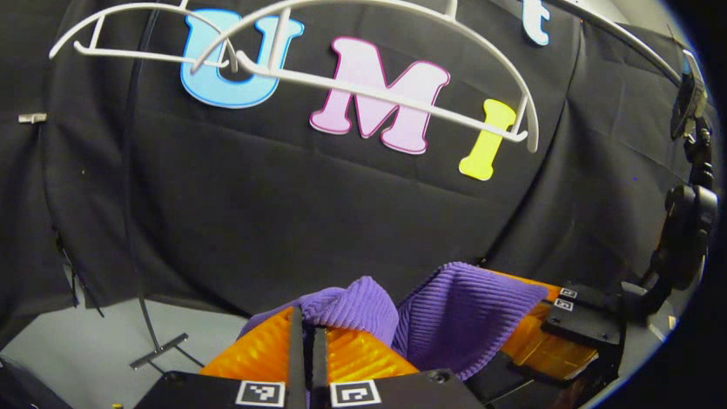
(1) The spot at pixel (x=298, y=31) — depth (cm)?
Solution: 57 cm
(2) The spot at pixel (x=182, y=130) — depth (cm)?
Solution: 62 cm
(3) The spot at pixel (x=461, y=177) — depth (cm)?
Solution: 86 cm
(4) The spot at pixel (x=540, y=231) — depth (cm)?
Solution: 96 cm
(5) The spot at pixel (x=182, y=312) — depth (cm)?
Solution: 90 cm
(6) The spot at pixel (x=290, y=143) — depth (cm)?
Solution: 70 cm
